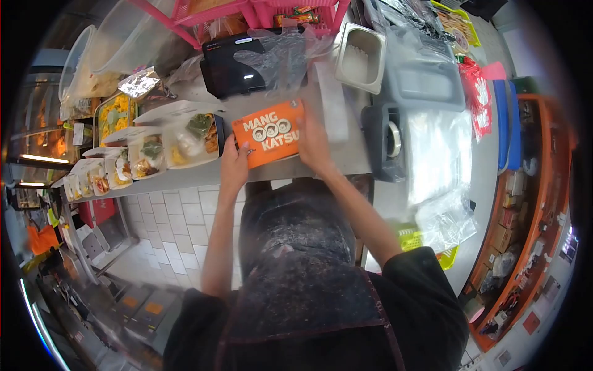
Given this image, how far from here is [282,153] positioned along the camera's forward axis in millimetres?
442

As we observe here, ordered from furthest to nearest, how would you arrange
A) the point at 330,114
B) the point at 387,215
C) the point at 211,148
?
1. the point at 387,215
2. the point at 211,148
3. the point at 330,114

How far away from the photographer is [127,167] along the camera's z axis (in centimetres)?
45.3

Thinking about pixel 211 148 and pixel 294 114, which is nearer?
pixel 294 114

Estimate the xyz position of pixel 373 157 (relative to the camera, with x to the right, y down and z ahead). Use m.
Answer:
(0.213, -0.090, 0.468)

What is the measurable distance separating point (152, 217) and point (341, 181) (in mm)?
1702

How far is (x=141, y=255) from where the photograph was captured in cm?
136.7

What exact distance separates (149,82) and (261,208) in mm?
516

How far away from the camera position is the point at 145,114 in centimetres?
32.8

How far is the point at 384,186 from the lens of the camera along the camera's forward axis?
0.56 m

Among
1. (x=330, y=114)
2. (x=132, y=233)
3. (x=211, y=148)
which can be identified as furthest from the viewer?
(x=132, y=233)

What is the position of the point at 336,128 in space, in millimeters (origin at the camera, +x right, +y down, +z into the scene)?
(102, -147, 422)

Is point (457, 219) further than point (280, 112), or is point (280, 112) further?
point (457, 219)

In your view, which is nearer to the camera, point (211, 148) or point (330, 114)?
point (330, 114)

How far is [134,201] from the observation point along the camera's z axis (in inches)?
50.63

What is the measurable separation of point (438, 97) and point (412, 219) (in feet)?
1.25

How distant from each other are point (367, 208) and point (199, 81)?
1.838 ft

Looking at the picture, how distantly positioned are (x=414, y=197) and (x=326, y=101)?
1.227 ft

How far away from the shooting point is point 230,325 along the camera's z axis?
0.16 metres

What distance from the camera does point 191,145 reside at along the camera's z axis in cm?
44.6

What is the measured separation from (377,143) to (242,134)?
33.8 centimetres

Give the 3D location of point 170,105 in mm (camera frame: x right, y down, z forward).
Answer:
(-275, -192, 330)

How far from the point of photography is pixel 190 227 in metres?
1.43
